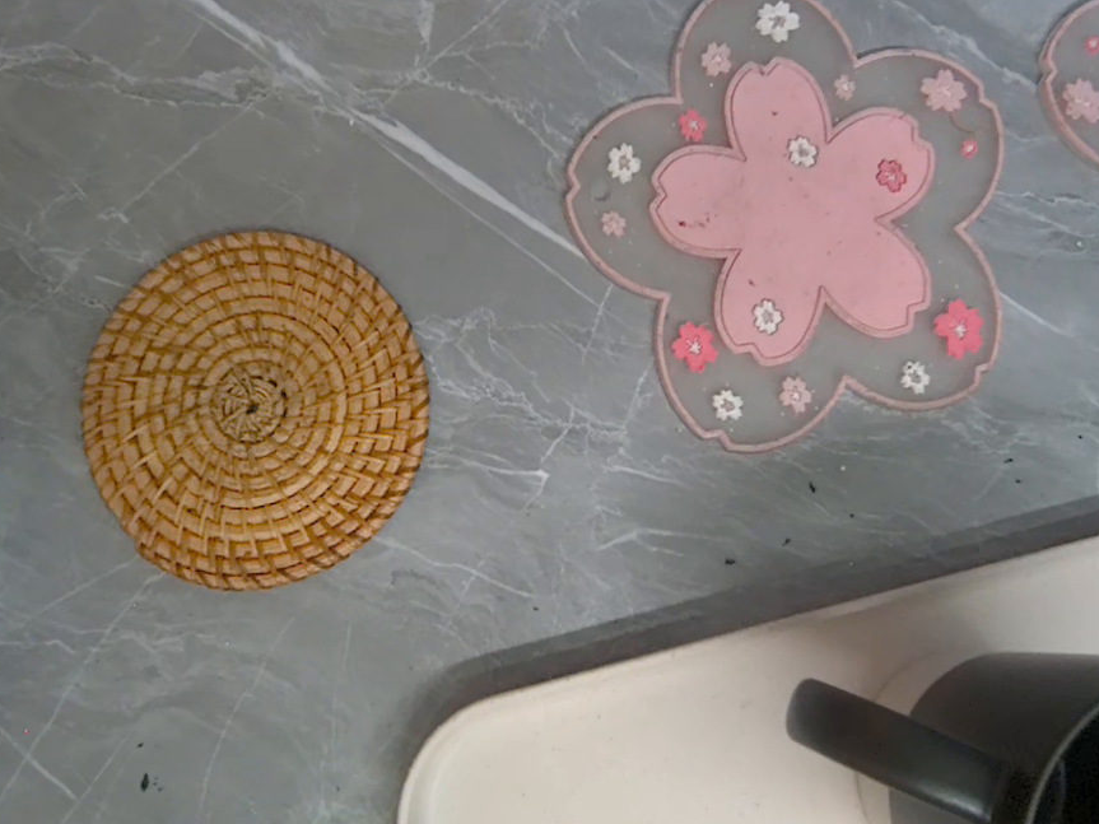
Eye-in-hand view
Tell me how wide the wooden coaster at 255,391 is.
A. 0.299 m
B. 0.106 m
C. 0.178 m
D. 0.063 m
B
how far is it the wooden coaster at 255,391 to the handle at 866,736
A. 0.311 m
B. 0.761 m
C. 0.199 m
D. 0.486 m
C
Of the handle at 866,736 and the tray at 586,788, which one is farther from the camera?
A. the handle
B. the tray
B
